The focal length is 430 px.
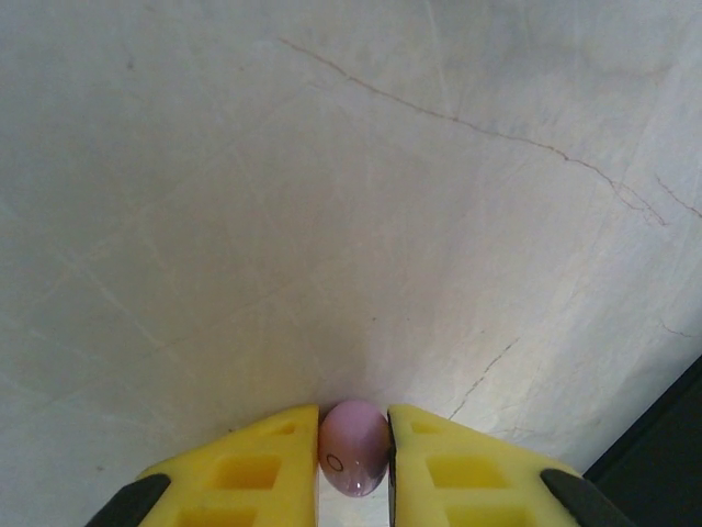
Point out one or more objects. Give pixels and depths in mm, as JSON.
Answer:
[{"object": "purple earbud", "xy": [353, 450], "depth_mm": 81}]

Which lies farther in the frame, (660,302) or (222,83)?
(660,302)

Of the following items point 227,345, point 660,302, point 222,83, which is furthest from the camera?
point 660,302

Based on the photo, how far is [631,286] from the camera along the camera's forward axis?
0.124 metres

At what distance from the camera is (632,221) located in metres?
0.107

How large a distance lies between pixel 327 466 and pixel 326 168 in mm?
58

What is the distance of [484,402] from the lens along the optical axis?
12.2 cm

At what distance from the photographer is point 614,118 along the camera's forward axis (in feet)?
0.279

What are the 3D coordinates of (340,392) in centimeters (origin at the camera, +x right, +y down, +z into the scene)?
(-0.1, 2.7, 9.2)

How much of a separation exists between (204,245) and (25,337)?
2.7 centimetres

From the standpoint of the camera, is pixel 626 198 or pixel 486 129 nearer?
pixel 486 129

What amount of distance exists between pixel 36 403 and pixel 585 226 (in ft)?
0.366

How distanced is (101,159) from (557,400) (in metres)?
0.147

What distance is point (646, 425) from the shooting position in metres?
0.188

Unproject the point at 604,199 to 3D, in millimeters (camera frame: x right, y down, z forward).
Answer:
(59, -15, 97)

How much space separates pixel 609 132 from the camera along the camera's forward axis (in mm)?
87

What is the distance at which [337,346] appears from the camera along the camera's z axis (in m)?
0.084

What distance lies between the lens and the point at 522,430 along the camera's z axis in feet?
0.471
